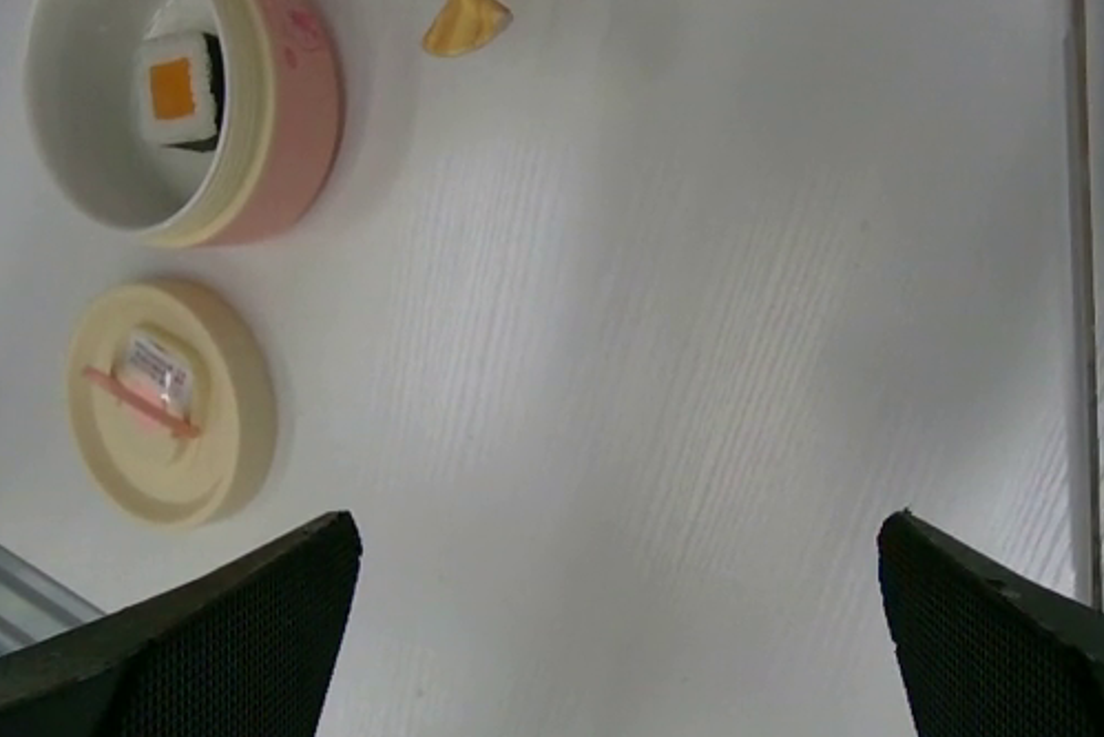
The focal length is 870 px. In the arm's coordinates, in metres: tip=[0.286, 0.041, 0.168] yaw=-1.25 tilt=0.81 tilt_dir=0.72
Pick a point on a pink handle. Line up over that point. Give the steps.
Pink handle: at (96, 379)
Going straight down, the gripper lands at: (794, 411)
Offset right in the picture ≈ -0.303 m
Offset up in the picture ≈ -0.002 m
Picture right, in the arm's axes = (cos(yaw), sin(yaw)) = (cos(-1.25), sin(-1.25)) = (0.315, -0.949)
Picture up, in the arm's axes = (-sin(yaw), cos(yaw)) = (0.949, 0.315)
Move = offset right · picture right + offset up · picture up = -0.303 · (0.315, -0.949) + (-0.002) · (0.949, 0.315) = (-0.097, 0.287) m
New position = tip + move = (0.286, 0.041) + (-0.097, 0.287) = (0.189, 0.328) m
Distance to move = √((-0.097)² + 0.287²) = 0.303 m
Lined up before the move (within 0.02 m)? 0.303 ≥ 0.02, so no
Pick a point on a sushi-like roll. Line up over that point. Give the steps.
Sushi-like roll: at (180, 80)
Going straight down, the gripper lands at: (794, 411)
Offset right in the picture ≈ -0.232 m
Offset up in the picture ≈ 0.118 m
Picture right, in the arm's axes = (cos(yaw), sin(yaw)) = (cos(-1.25), sin(-1.25)) = (0.315, -0.949)
Picture up, in the arm's axes = (-sin(yaw), cos(yaw)) = (0.949, 0.315)
Move = offset right · picture right + offset up · picture up = -0.232 · (0.315, -0.949) + 0.118 · (0.949, 0.315) = (0.039, 0.257) m
New position = tip + move = (0.286, 0.041) + (0.039, 0.257) = (0.325, 0.298) m
Distance to move = √(0.039² + 0.257²) = 0.260 m
Lined up before the move (within 0.02 m)? 0.260 ≥ 0.02, so no
